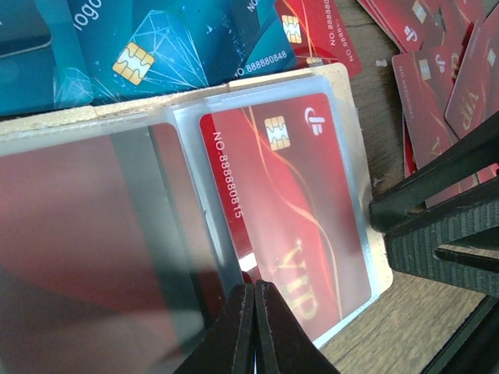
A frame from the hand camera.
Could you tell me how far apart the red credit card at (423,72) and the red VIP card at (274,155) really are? Looks like 11.7 cm.
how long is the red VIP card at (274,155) Maybe 8.5 cm.
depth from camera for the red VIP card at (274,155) Its depth is about 10.2 cm.
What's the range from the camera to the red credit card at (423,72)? Approximately 16.3 cm.
